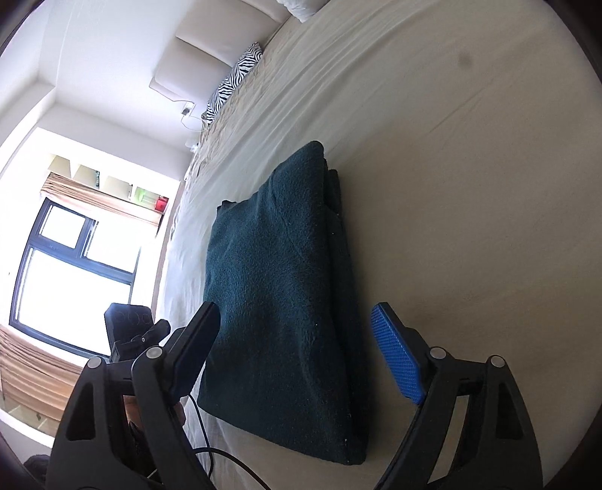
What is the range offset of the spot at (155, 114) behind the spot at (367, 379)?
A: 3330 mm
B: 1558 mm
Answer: B
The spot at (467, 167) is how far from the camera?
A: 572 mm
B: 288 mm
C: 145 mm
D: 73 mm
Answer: C
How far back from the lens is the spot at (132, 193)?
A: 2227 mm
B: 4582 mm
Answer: A
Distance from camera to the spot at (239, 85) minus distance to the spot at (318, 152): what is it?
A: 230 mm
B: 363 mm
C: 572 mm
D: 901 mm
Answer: D
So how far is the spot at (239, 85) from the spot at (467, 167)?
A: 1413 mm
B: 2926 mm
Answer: A
